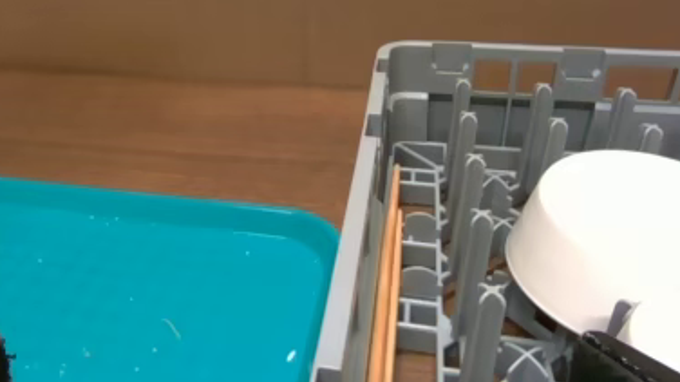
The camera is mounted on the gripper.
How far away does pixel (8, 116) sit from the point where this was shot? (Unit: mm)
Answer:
564
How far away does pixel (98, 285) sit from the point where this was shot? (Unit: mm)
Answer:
360
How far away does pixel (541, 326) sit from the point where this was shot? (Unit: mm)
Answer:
303
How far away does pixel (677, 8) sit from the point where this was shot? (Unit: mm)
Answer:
543
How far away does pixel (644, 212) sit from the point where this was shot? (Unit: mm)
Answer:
280
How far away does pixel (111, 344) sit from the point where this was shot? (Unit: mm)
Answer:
322
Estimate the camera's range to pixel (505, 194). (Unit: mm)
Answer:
407
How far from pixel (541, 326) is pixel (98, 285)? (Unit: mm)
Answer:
256
